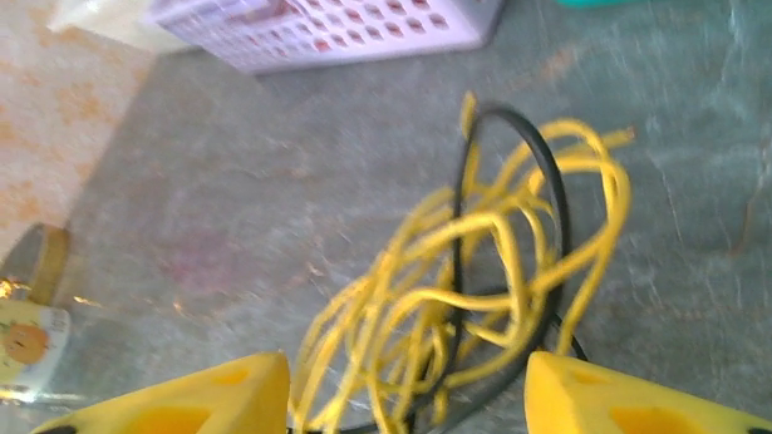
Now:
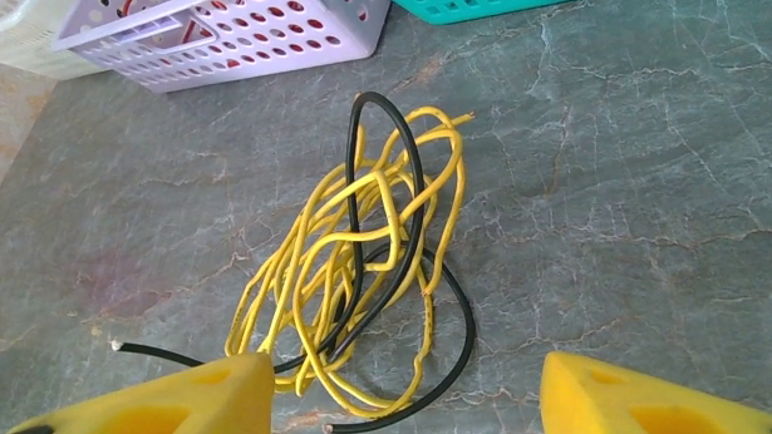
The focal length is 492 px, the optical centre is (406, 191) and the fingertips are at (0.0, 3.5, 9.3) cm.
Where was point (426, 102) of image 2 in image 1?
[553, 108]
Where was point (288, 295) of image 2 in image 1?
[366, 350]
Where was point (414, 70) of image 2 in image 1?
[539, 64]
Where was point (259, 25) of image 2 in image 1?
[352, 1]
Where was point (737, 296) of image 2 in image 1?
out of view
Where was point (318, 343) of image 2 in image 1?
[396, 411]
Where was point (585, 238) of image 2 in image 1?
out of view
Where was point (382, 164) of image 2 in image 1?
[498, 193]
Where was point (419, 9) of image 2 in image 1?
out of view
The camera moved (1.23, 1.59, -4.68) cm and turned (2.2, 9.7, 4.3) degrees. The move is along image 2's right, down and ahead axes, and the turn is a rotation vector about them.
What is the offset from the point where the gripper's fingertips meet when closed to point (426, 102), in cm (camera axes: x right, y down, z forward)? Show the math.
Same point in image 1: (553, 108)
Lens distortion: small
Without the rotation = (553, 108) rotated by (-2.2, -9.7, -4.3) degrees = (460, 123)
Parallax in x = 460 − 426 = 34 px
Pixels from centre = 460 − 406 = 54 px
Depth = (focal length × move right − pixels from centre × move ahead) ÷ parallax = (492 × 1.23 − 54 × (-4.68)) ÷ 34 = (605.16 − (-252.72)) ÷ 34 = 857.88 ÷ 34 = 25.2 cm
Right of the camera = (x − centre x) × depth ÷ focal length = (426 − 406) × 25.2 ÷ 492 = 1.0 cm
Down from the camera = (y − centre y) × depth ÷ focal length = (102 − 191) × 25.2 ÷ 492 = -4.6 cm
From the fingertips = (right, down, depth) − fingertips = (1.0, -4.6, 25.2) − (0.0, 3.5, 9.3) = (1.0, -8.1, 15.9) cm
Is that point where the fingertips would close? no
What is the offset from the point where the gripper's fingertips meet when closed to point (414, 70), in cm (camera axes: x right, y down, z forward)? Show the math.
Same point in image 1: (539, 64)
Lens distortion: small
Without the rotation = (539, 64) rotated by (-2.2, -9.7, -4.3) degrees = (443, 81)
Parallax in x = 443 − 414 = 29 px
Pixels from centre = 443 − 406 = 37 px
Depth = (focal length × move right − pixels from centre × move ahead) ÷ parallax = (492 × 1.23 − 37 × (-4.68)) ÷ 29 = (605.16 − (-173.16)) ÷ 29 = 778.32 ÷ 29 = 26.8 cm
Right of the camera = (x − centre x) × depth ÷ focal length = (414 − 406) × 26.8 ÷ 492 = 0.4 cm
Down from the camera = (y − centre y) × depth ÷ focal length = (70 − 191) × 26.8 ÷ 492 = -6.6 cm
From the fingertips = (right, down, depth) − fingertips = (0.4, -6.6, 26.8) − (0.0, 3.5, 9.3) = (0.4, -10.1, 17.5) cm
Is that point where the fingertips would close? no
